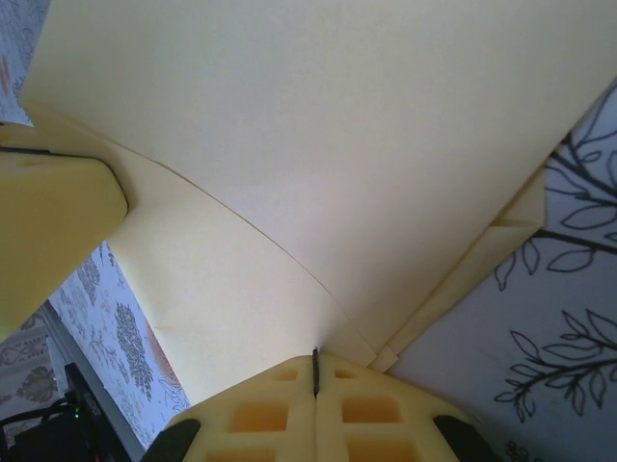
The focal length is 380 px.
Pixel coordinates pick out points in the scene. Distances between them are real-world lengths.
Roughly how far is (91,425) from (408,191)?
1.407 feet

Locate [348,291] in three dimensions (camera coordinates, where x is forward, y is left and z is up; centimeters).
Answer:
(8.0, -0.8, -1.3)

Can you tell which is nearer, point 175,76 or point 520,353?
point 520,353

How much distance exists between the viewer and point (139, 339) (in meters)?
0.22

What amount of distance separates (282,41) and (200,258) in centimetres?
6.1

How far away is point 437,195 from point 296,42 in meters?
0.04

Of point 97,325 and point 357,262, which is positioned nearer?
point 357,262

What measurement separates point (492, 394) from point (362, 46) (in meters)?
0.06

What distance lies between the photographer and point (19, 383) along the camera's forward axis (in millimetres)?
611

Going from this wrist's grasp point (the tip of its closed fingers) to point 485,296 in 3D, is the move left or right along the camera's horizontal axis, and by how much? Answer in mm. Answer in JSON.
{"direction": "right", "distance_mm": 27}

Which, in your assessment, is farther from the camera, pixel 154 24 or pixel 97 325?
pixel 97 325

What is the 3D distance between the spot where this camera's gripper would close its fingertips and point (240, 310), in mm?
27

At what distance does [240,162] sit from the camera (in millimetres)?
86

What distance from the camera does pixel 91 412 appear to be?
1.224 ft

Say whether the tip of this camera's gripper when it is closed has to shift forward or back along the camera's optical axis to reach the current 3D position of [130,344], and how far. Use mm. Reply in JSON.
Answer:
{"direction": "forward", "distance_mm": 140}

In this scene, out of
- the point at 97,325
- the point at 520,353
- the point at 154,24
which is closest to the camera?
the point at 520,353

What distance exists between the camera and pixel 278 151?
0.08 m

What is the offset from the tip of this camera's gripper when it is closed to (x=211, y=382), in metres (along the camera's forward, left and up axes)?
(0.034, 0.035, -0.016)

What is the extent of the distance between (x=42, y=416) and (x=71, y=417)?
0.095ft

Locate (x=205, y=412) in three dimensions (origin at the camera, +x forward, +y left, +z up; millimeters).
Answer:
(64, 18, -31)

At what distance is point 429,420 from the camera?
2.41 inches

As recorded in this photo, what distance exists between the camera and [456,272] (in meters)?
0.06

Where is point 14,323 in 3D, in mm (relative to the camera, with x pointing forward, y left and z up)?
(75, 59, -19)

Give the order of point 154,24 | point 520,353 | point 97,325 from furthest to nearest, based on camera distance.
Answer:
1. point 97,325
2. point 154,24
3. point 520,353

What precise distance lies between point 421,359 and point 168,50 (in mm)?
88

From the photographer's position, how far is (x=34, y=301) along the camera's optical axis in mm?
77

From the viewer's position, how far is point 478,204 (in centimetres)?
5.8
